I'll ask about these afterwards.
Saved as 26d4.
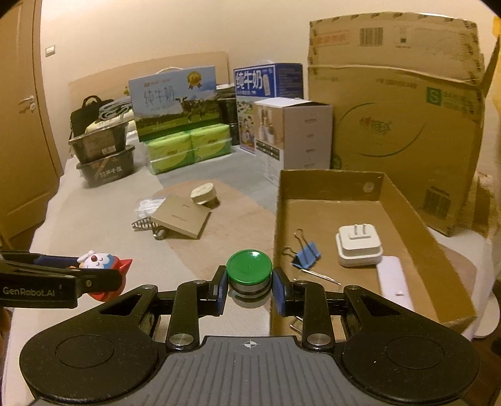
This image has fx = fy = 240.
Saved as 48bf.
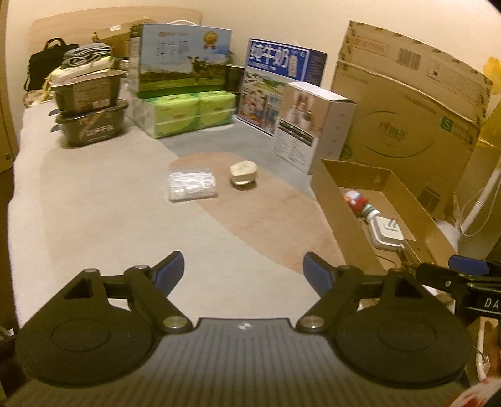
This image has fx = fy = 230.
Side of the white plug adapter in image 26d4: right.
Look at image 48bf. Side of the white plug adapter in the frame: right.
